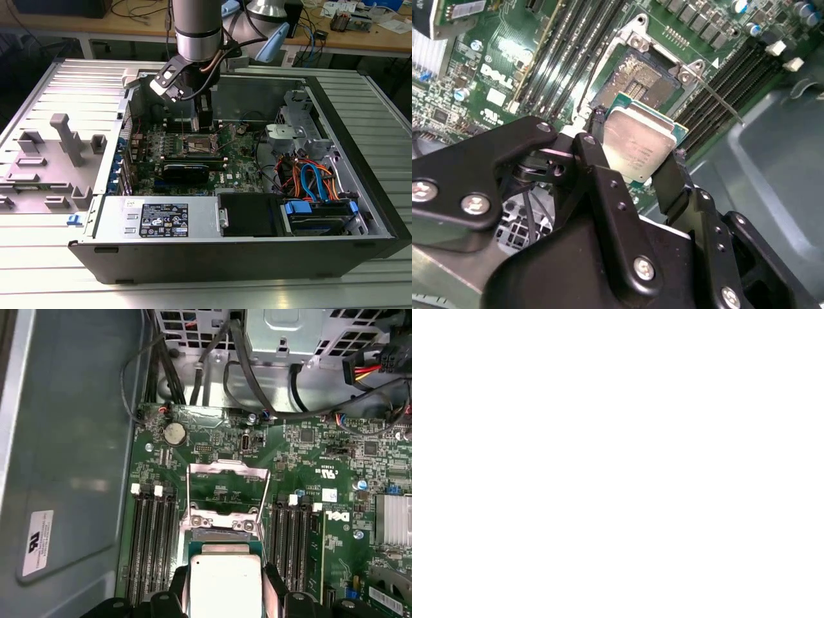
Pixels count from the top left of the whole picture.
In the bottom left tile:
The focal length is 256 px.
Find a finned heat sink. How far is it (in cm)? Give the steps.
Pixel: (393, 519)
Edge pixels: (392, 495), (392, 545)
Size in pixels = 545 - 495 = 50 px
Physical size ≈ 4.2 cm
Distance from the camera = focal length · physical size / size in pixels = 256 · 4.2 / 50 = 21.5 cm
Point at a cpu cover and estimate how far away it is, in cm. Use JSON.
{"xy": [228, 468], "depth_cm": 22.9}
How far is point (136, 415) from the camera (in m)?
0.24
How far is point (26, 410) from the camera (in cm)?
10.8
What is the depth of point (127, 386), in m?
0.22
